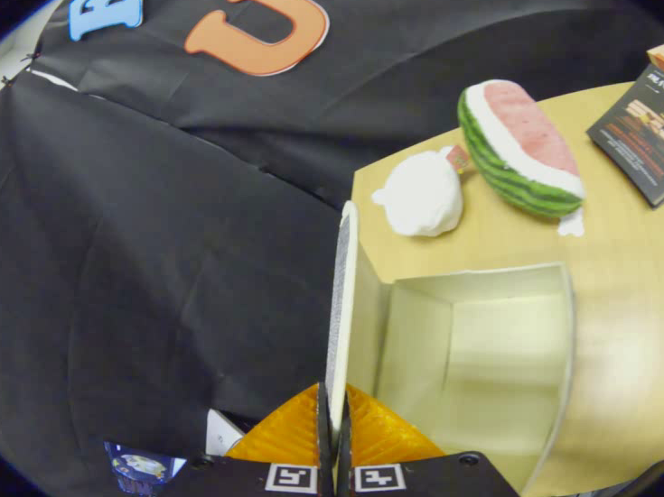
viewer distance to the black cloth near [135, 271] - 29.0 inches
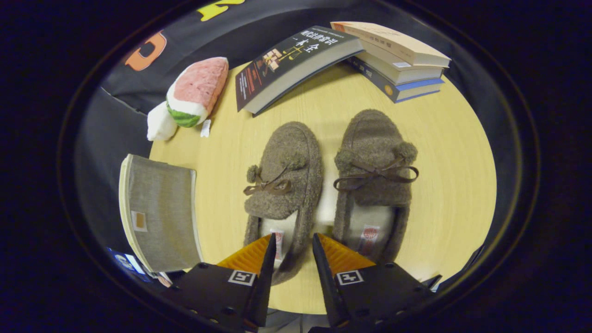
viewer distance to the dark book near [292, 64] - 7.3 inches
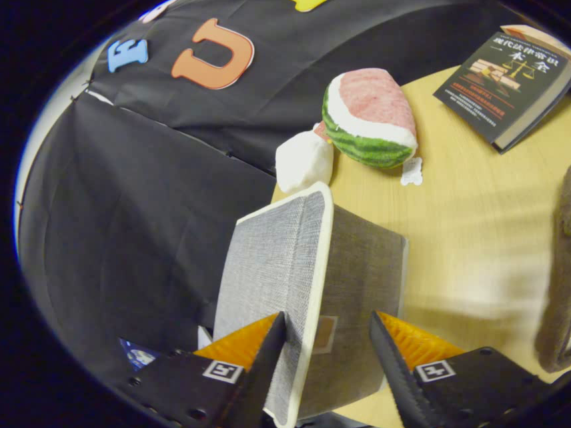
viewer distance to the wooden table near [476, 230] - 6.9 inches
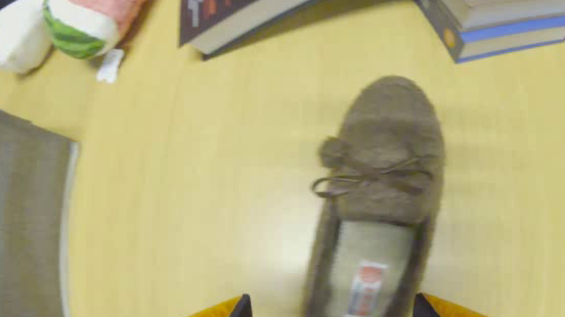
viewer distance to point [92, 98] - 15.0 inches
